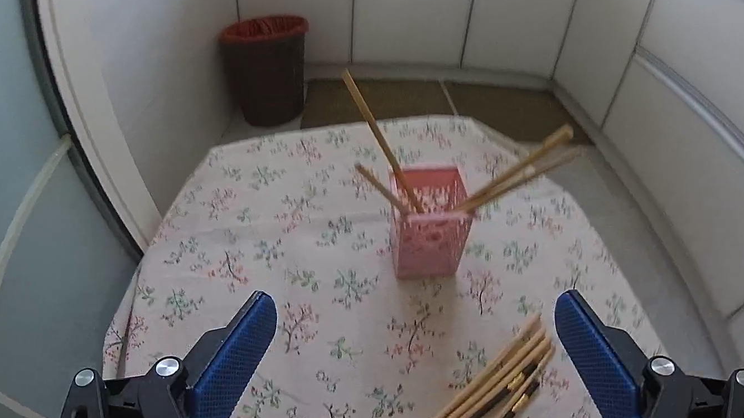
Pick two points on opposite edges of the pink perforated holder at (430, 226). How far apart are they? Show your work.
Actual size ≈ 11.9 cm
Edges: (431, 165), (431, 276)
Size in pixels = 276 − 165 = 111 px
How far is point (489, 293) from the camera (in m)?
0.368
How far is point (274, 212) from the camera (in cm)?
41.5
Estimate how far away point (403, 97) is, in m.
1.165
